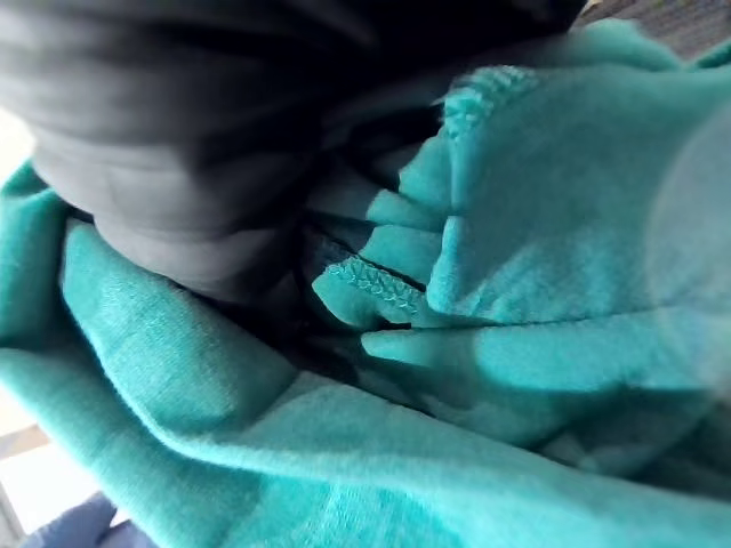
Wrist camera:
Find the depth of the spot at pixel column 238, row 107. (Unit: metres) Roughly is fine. approx. 0.05 meters
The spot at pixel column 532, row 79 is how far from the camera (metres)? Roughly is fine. approx. 0.06 meters
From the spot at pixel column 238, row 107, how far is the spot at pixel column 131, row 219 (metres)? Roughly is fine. approx. 0.03 meters
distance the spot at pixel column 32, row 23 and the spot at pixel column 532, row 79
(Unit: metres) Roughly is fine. approx. 0.07 meters
